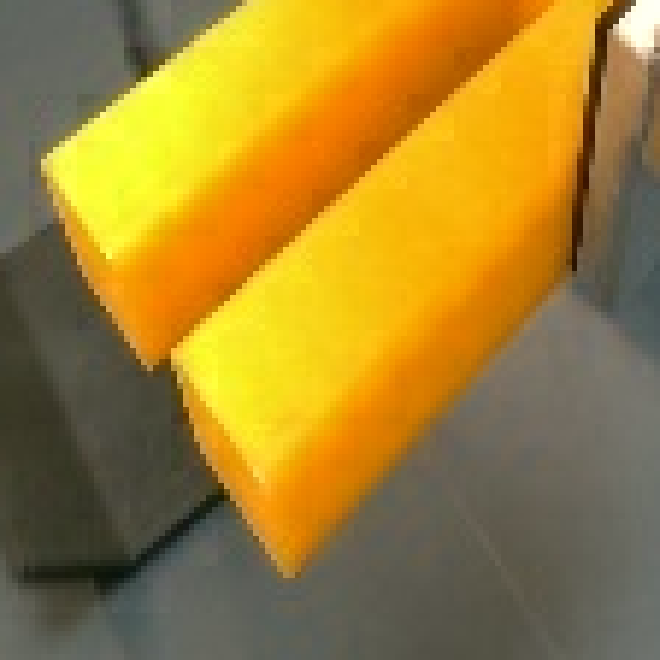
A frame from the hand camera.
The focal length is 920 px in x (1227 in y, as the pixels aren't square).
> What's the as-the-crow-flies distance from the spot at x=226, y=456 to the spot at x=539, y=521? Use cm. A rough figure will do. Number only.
21
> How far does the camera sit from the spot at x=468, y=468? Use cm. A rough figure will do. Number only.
33
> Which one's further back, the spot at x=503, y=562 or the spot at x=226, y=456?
spot at x=503, y=562
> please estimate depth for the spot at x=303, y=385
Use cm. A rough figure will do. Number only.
12
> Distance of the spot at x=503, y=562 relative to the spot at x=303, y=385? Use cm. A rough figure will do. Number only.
21
